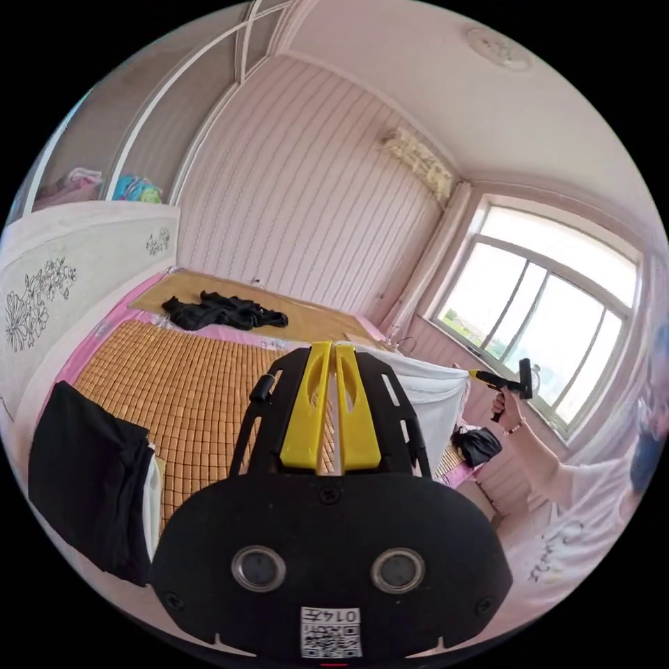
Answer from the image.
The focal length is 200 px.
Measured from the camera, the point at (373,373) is 3.8 inches away.
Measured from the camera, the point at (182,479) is 12.4 inches away.
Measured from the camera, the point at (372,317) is 99.8 inches away.
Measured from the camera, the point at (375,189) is 65.0 inches away.
